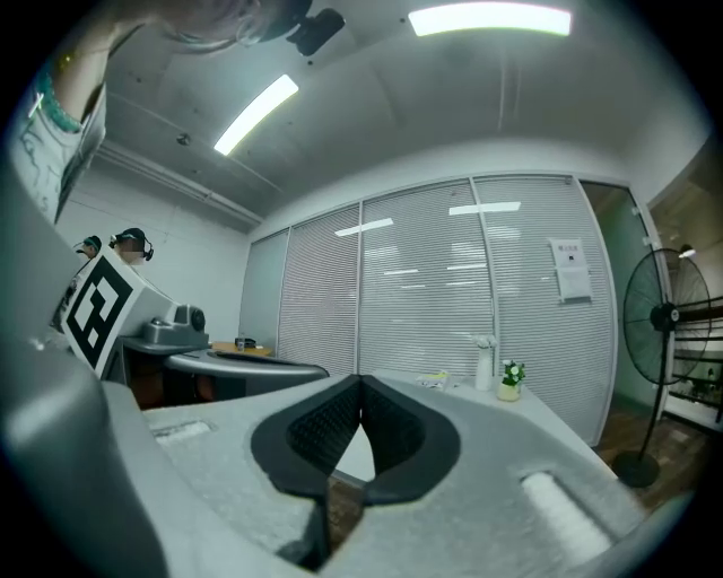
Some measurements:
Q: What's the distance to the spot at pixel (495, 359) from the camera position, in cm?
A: 100.0 centimeters
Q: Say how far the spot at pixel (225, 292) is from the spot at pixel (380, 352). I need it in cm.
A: 268.4 centimeters
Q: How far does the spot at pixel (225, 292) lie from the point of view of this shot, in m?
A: 2.404 meters
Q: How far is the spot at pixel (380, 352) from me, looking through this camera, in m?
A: 1.425 meters
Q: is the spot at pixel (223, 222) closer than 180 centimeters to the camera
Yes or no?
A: no
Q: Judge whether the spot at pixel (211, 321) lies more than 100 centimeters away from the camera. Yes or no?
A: yes
